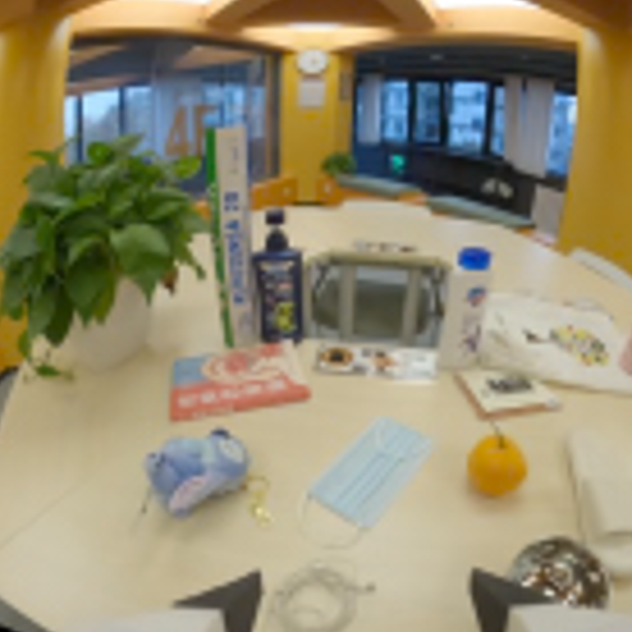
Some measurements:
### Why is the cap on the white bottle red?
It isn't red; the cap is blue.

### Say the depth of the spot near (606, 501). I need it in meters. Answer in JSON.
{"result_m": 0.324}

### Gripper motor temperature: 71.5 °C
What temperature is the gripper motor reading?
The gripper motor is reading 71.5 °C.

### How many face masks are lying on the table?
There is one face mask on the table.

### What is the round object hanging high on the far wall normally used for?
It is a clock, used for telling the time.

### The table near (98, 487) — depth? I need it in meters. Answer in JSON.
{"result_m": 0.423}

